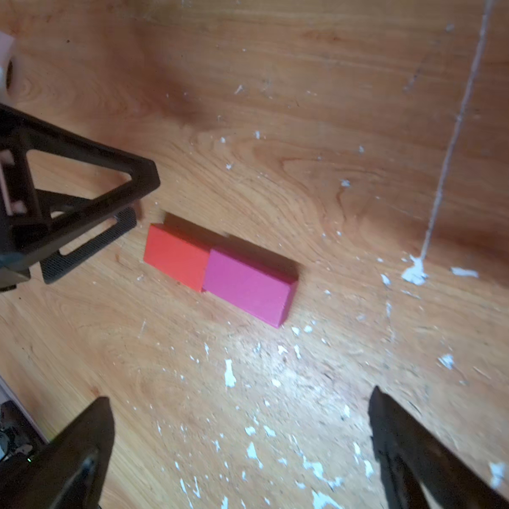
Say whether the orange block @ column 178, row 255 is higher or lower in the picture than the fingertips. Higher.
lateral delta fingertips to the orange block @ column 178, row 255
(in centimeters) 4.9 cm left.
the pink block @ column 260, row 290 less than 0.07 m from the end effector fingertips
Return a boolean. False
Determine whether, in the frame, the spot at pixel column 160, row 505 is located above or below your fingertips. Below.
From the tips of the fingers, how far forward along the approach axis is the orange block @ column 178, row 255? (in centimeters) 12.7 cm.
